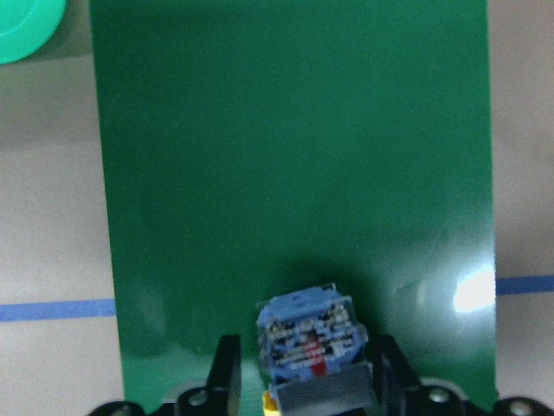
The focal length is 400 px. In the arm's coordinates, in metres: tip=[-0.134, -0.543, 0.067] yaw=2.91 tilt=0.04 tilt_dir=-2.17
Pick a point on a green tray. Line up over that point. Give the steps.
Green tray: at (295, 145)
Spot straight below the gripper: (310, 353)
Error right in the image ≈ -0.006 m
Error up in the image ≈ 0.083 m
Image right, in the arm's axes = (cos(yaw), sin(yaw)) = (cos(2.91), sin(2.91)) = (-0.973, 0.230)
Image up, in the arm's axes = (-sin(yaw), cos(yaw)) = (-0.230, -0.973)
Move = error right × image right + error up × image up = -0.006 × (-0.973, 0.230) + 0.083 × (-0.230, -0.973) = (-0.013, -0.082) m
Target = tip + move = (-0.134, -0.543) + (-0.013, -0.082) = (-0.147, -0.625) m
Distance to move = √((-0.013)² + (-0.082)²) = 0.083 m
Lined up to begin with (within 0.02 m)? 0.083 ≥ 0.02, so no
